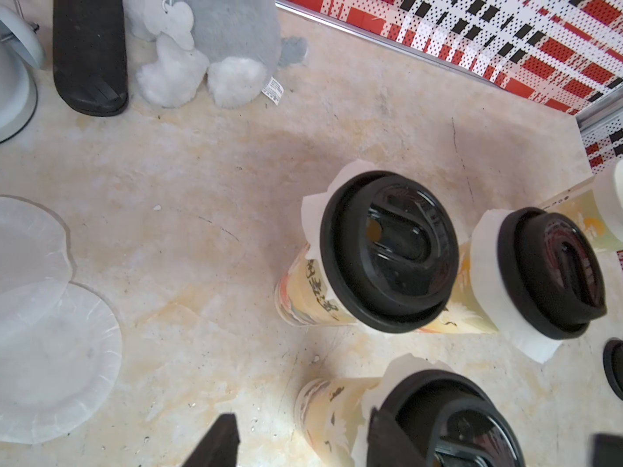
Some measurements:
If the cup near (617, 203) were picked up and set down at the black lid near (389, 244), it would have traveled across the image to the left.
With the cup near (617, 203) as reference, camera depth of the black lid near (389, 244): closer.
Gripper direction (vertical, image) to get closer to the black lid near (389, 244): up.
